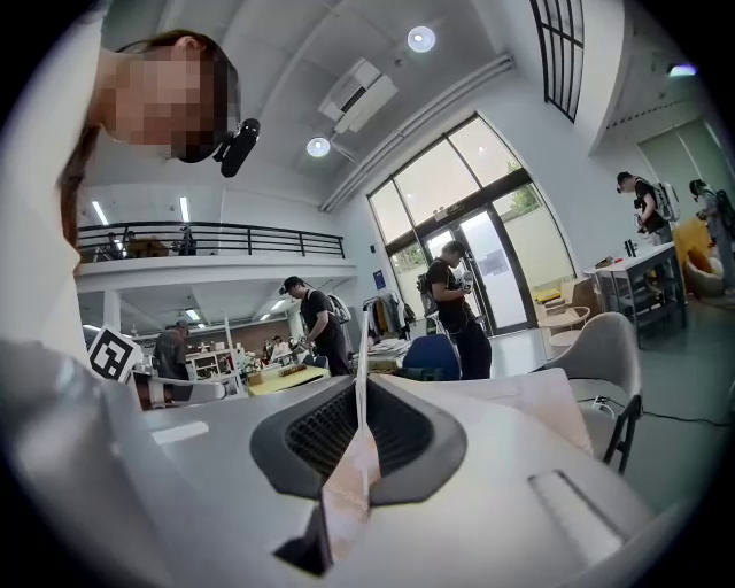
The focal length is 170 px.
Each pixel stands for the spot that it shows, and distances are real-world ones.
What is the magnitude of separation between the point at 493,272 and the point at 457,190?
6.090 feet

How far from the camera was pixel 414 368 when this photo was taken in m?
1.20

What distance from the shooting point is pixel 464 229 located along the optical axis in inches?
124.39

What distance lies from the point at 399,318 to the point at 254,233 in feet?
12.15

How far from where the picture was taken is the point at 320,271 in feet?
13.38

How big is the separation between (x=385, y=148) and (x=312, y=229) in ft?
9.22

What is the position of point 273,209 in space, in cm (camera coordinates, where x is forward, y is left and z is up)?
(394.9, 242.7, 210.1)

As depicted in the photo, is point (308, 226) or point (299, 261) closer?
point (299, 261)

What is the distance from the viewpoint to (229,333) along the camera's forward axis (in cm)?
244.7

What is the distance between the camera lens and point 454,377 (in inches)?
40.17

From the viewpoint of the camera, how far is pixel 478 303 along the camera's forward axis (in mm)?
3067

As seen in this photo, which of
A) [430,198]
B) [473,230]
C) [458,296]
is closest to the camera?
[458,296]

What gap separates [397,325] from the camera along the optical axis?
11.519ft

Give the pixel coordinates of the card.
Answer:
[363, 343]

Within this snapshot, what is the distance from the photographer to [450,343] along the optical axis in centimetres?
111.7

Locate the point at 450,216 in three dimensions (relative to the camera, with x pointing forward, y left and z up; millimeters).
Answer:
(3227, -1721, 1530)

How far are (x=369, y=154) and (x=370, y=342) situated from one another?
4.38 metres

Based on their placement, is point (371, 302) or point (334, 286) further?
point (334, 286)
